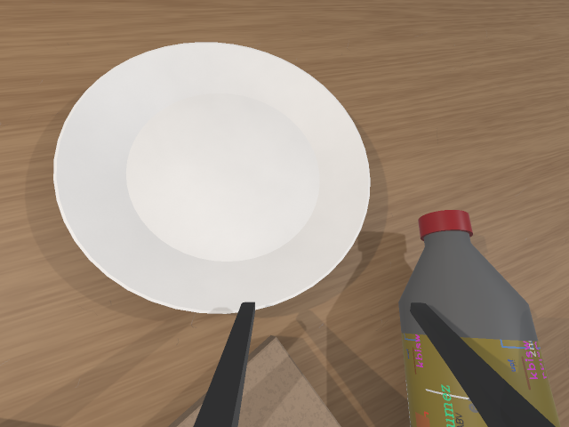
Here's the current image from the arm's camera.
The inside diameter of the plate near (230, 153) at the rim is 192 millimetres.
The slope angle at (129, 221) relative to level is 32°.
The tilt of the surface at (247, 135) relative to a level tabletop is 0°.
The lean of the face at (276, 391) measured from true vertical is 90°.
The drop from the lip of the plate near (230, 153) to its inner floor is 19 millimetres.
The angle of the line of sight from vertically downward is 24°.
